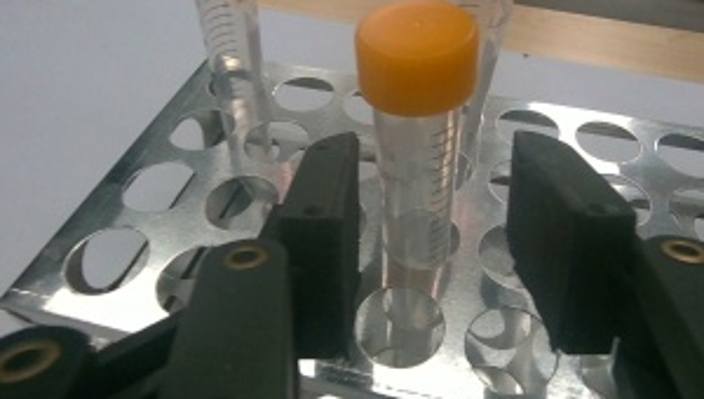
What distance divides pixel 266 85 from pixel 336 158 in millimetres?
82

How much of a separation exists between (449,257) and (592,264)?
0.048m

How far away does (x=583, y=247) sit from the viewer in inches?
2.82

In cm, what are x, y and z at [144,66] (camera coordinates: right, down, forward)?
(-12.1, -7.8, 30.7)

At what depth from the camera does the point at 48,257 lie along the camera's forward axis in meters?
0.126

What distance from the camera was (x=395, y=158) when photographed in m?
0.086

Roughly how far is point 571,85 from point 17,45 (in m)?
0.334

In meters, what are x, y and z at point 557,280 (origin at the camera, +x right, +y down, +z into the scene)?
(0.032, 0.013, 0.078)

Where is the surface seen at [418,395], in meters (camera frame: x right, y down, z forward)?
(0.013, 0.038, 0.099)

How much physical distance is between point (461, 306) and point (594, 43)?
0.311 meters

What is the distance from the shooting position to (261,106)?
160mm

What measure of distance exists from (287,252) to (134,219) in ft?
0.238

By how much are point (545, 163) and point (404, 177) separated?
0.024 metres

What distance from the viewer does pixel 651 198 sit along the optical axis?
122mm

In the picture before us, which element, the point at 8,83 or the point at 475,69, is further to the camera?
the point at 8,83

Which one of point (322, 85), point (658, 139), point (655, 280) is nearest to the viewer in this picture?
point (655, 280)

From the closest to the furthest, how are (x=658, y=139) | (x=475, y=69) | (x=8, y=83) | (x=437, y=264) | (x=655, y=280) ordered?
(x=655, y=280)
(x=475, y=69)
(x=437, y=264)
(x=658, y=139)
(x=8, y=83)

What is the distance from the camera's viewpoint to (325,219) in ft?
0.250

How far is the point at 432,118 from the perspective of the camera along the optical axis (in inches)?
3.39

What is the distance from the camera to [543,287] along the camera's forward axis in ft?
0.276

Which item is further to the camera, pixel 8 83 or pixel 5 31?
pixel 5 31

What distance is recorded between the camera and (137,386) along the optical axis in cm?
6.7

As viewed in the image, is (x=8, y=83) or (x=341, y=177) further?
(x=8, y=83)
